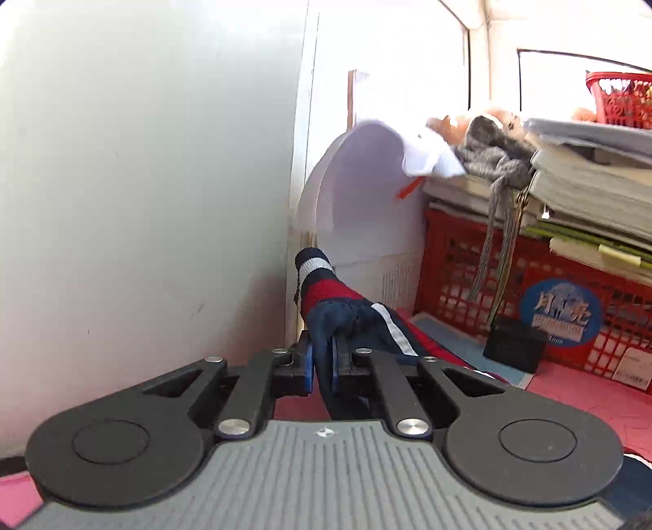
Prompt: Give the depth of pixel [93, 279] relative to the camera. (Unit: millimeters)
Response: 133mm

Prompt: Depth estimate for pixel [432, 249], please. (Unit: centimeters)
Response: 37cm

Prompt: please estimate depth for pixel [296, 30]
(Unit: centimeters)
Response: 17cm

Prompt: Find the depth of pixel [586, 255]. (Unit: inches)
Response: 7in

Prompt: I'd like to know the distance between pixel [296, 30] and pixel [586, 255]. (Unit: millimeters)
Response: 286mm

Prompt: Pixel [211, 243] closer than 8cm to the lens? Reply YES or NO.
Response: NO

